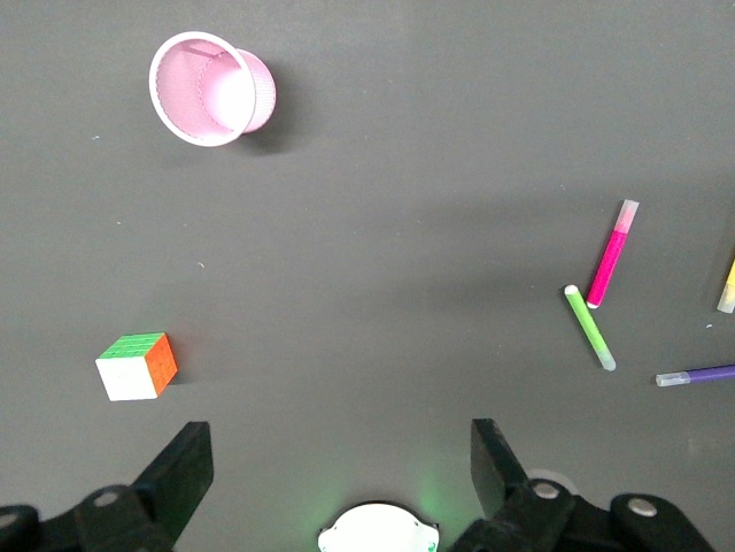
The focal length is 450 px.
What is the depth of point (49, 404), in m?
0.627
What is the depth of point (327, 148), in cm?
48.5
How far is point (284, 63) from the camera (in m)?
0.454
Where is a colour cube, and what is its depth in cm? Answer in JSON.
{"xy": [138, 366], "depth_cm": 53.3}
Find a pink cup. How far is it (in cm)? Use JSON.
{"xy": [213, 87], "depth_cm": 46.1}
